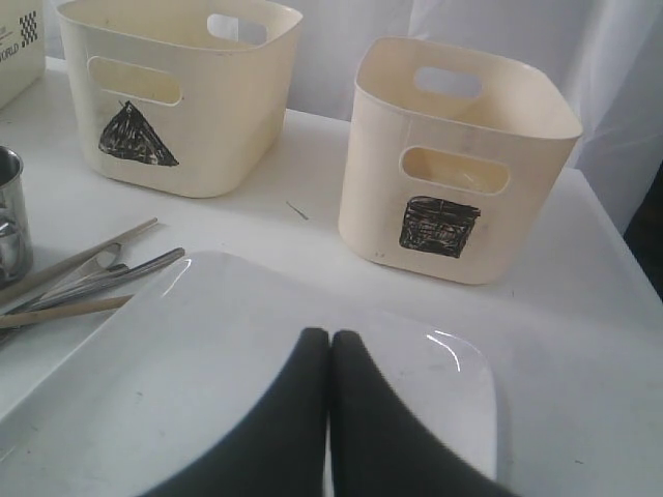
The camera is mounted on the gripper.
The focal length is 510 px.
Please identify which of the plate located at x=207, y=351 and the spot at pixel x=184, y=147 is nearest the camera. the plate located at x=207, y=351
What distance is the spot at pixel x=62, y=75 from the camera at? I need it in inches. 27.9 inches
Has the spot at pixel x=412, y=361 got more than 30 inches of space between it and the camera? no
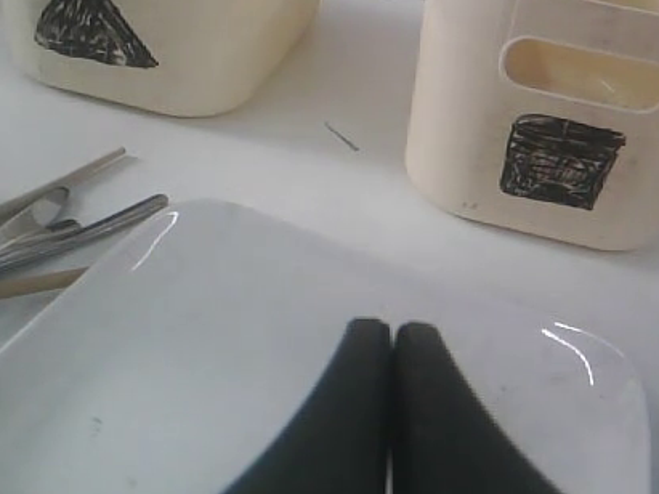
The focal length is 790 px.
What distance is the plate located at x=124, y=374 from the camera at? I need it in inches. 13.9 inches
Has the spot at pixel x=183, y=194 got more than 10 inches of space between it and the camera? yes
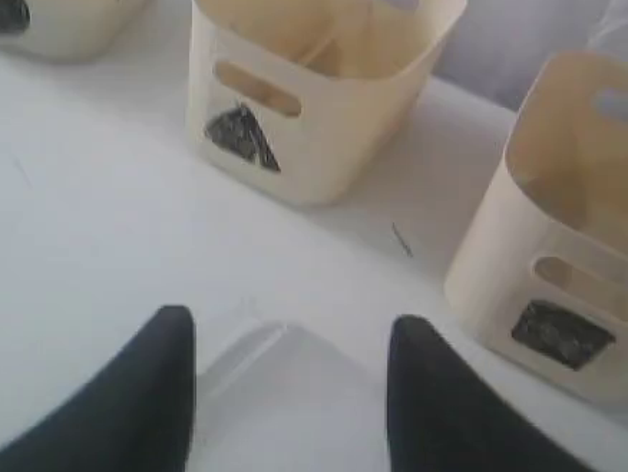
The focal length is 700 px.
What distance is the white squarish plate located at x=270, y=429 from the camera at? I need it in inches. 18.1 inches
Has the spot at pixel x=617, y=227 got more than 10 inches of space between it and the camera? yes
